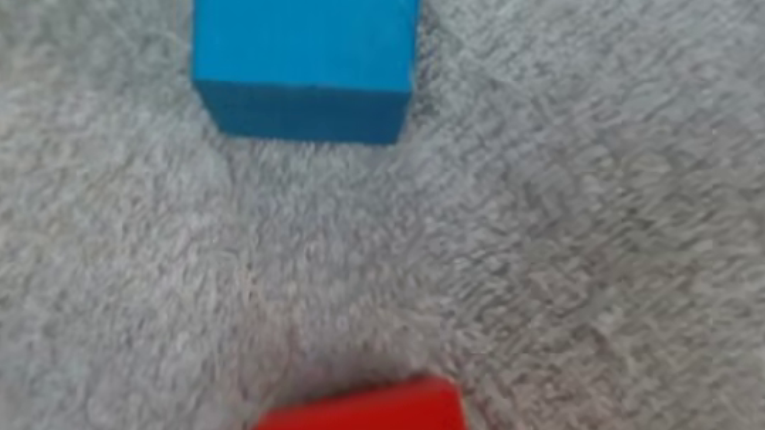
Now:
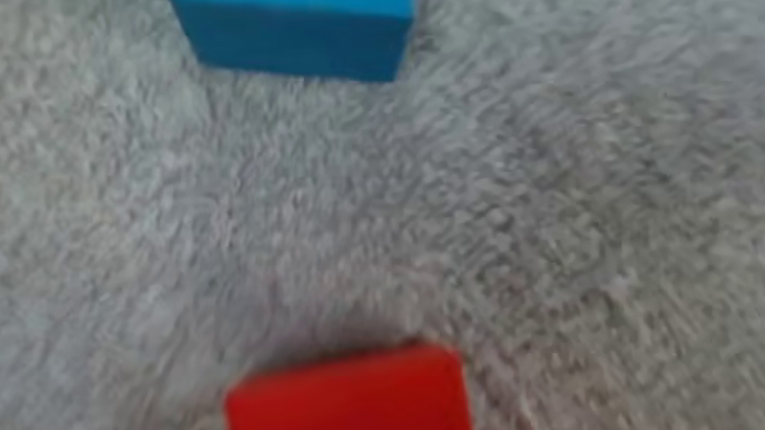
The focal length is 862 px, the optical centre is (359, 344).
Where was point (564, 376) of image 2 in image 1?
[557, 405]
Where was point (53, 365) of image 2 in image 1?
[95, 406]
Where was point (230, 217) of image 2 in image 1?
[250, 270]
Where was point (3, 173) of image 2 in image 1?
[44, 236]
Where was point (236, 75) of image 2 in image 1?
[253, 143]
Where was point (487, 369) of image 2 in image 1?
[487, 400]
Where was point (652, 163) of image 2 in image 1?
[635, 211]
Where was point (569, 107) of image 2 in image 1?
[558, 162]
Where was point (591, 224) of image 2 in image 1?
[580, 268]
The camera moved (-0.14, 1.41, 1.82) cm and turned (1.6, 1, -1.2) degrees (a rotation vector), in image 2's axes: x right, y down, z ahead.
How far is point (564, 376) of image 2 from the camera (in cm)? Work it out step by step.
Match in image 1: (557, 405)
Lens distortion: small
Corrected for the turn = (557, 405) rotated by (-1.6, -1, 1.2) degrees = (540, 433)
Disparity in y = 433 - 376 = 57 px
Pixels from centre = 433 - 344 = 89 px
Depth = (focal length × move down - pixels from centre × move ahead) / disparity = (862 × 1.41 - 89 × 1.82) / 57 = (1215.42 - 161.98) / 57 = 1053.44 / 57 = 18.5 cm
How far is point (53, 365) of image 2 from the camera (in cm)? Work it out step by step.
Match in image 1: (95, 406)
Lens distortion: small
Corrected for the turn = (95, 406) rotated by (-1.6, -1, 1.2) degrees = (76, 425)
Disparity in y = 425 - 365 = 60 px
Pixels from centre = 425 - 344 = 81 px
Depth = (focal length × move down - pixels from centre × move ahead) / disparity = (862 × 1.41 - 81 × 1.82) / 60 = (1215.42 - 147.42) / 60 = 1068 / 60 = 17.8 cm
